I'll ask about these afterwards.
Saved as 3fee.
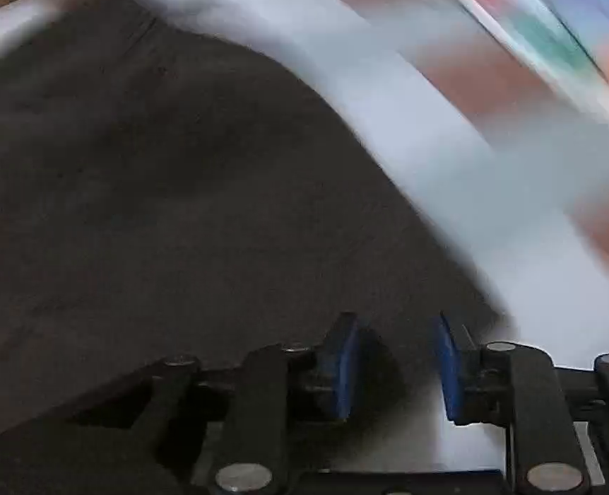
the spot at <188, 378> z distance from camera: 9.0 cm.
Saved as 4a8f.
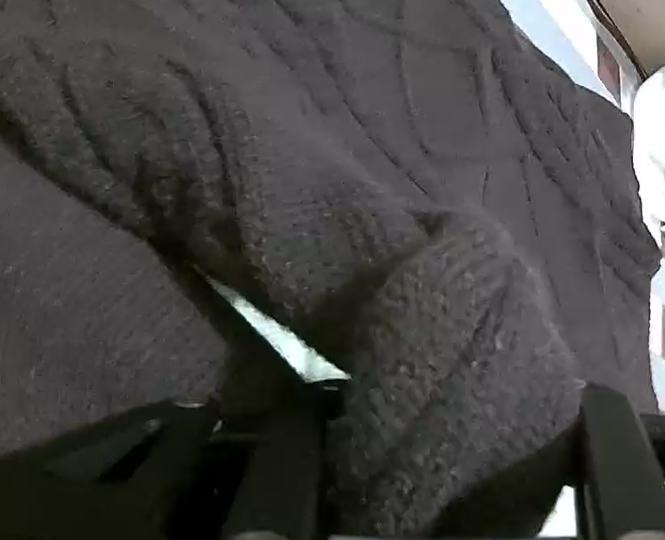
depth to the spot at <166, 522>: 7.1 cm.
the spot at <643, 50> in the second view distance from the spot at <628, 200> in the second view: 28.6 cm.
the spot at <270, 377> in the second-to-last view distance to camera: 8.9 cm.
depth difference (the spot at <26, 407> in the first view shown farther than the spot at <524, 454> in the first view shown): 13.5 cm.
